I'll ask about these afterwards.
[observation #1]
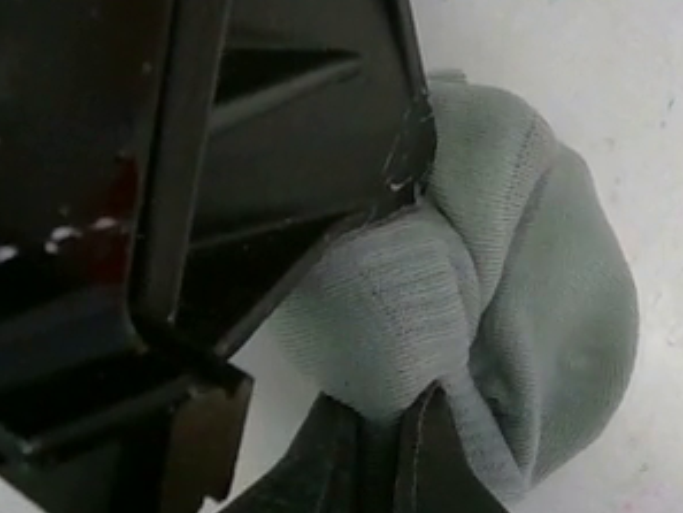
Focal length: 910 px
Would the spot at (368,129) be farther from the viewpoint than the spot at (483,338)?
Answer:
No
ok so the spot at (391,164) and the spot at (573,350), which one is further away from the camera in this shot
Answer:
The spot at (573,350)
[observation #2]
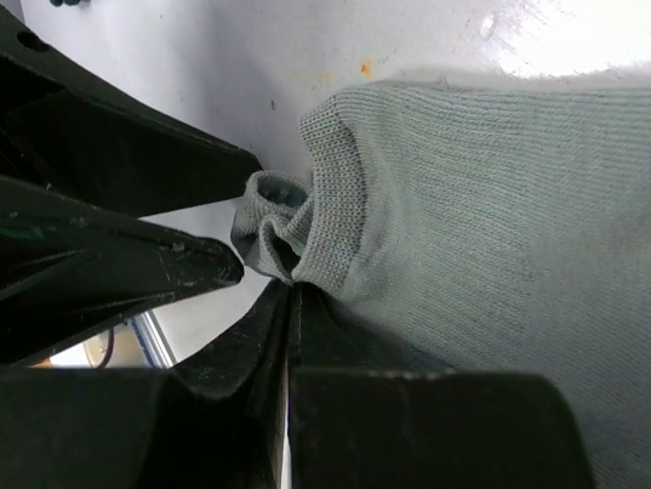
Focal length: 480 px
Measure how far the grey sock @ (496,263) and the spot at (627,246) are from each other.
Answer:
2.2 centimetres
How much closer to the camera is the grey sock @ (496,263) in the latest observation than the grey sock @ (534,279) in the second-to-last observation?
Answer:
5.9 centimetres
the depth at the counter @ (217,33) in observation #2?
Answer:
15.1 centimetres
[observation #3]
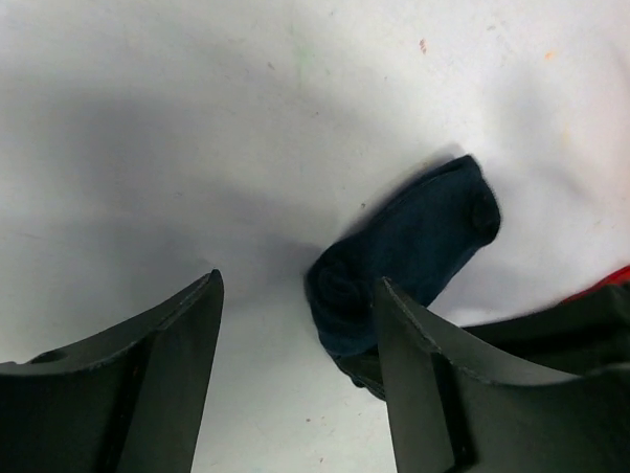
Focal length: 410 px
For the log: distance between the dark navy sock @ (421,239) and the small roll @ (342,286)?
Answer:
5.2 centimetres
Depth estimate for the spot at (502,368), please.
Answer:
6.8 centimetres
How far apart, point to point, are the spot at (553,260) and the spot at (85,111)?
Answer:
36.2 centimetres
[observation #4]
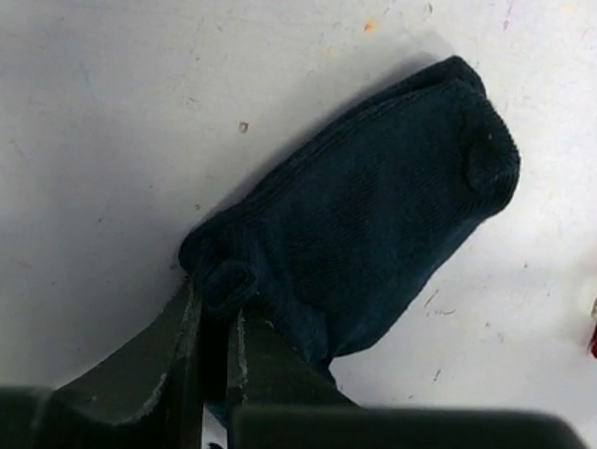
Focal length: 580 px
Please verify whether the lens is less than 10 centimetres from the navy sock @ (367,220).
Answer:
No
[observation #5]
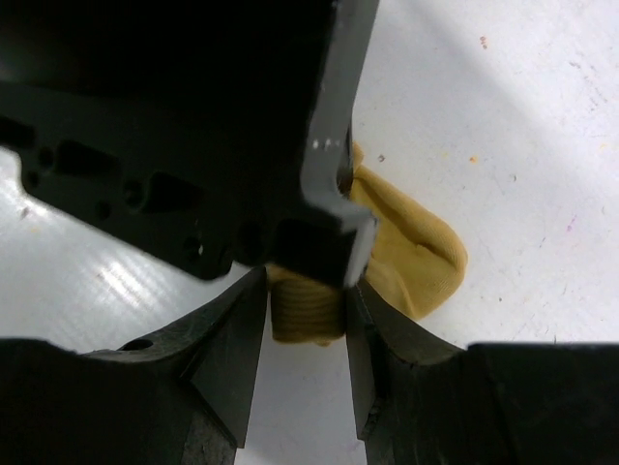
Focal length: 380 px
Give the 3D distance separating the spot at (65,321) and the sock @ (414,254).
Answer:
13.8 centimetres
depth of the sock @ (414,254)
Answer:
15.4 centimetres
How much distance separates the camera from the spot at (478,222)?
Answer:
17.1 centimetres
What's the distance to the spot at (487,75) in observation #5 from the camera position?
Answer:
17.6 centimetres
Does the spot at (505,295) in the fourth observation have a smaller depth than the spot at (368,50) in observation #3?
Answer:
No
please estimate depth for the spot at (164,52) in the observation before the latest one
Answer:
12.2 centimetres
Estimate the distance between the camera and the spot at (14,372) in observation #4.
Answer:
13.4 centimetres
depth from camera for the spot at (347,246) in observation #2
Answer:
11.3 centimetres
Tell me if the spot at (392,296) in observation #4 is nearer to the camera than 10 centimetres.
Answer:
No
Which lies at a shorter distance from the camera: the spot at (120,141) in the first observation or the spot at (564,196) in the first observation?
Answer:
The spot at (120,141) in the first observation
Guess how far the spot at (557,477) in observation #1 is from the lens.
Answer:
16.4 centimetres
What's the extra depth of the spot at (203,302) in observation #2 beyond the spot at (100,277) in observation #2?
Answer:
13.7 centimetres
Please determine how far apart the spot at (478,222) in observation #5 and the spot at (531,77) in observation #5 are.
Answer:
7.5 centimetres
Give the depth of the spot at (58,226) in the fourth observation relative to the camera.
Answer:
12.5 centimetres
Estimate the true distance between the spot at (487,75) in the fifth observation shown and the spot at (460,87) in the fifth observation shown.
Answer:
1.6 centimetres
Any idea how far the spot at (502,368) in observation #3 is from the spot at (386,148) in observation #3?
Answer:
13.7 centimetres
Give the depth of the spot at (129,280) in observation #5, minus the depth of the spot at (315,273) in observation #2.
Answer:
3.0 centimetres
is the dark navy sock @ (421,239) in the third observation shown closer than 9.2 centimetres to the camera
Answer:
No
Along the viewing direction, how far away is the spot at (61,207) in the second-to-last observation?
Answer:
12.3 centimetres
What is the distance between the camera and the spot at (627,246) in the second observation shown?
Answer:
6.9 centimetres
